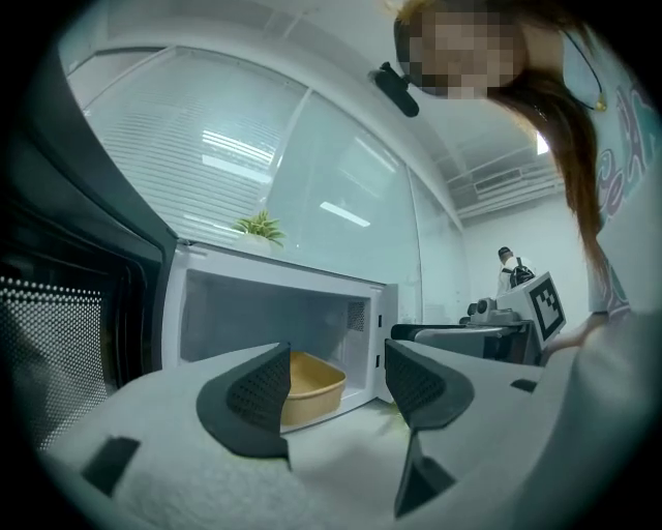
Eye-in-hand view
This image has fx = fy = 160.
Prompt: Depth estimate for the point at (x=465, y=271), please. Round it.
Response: 212 centimetres

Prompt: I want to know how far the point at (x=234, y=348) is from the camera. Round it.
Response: 33 centimetres

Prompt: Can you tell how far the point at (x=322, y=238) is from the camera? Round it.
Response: 59 centimetres

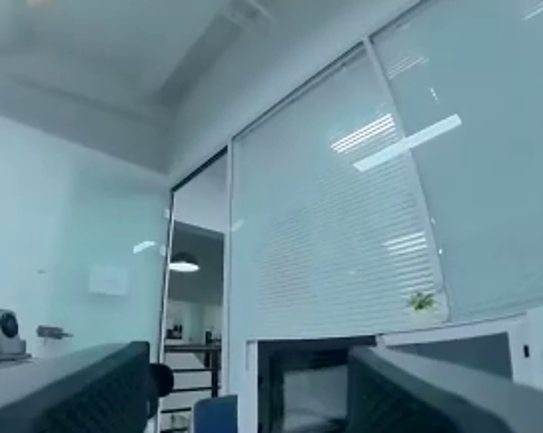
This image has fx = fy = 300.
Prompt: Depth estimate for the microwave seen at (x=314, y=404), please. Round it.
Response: 52 centimetres

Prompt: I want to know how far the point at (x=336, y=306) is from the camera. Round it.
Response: 114 centimetres

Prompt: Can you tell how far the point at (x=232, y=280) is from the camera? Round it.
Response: 162 centimetres

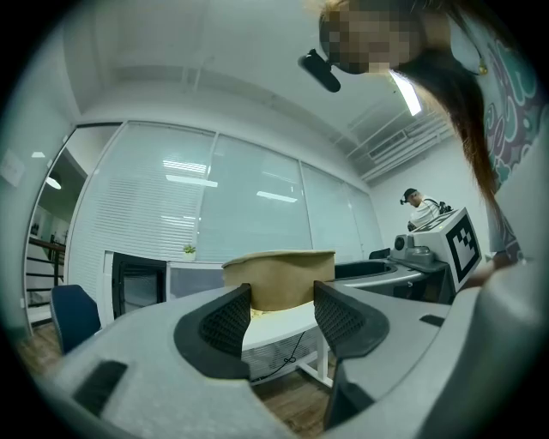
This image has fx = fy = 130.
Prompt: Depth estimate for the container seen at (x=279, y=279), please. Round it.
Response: 9 centimetres

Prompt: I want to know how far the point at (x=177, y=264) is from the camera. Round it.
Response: 49 centimetres

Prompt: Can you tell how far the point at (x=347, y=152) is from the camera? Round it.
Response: 264 centimetres

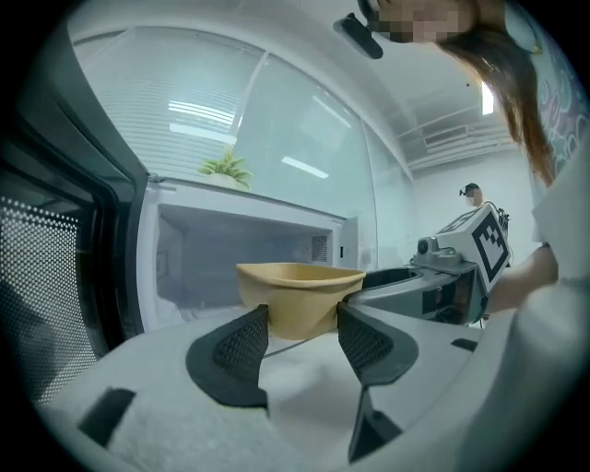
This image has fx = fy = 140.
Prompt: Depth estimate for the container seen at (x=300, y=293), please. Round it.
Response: 8 centimetres

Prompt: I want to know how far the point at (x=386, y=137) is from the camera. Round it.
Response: 154 centimetres

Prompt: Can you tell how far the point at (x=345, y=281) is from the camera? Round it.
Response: 10 centimetres

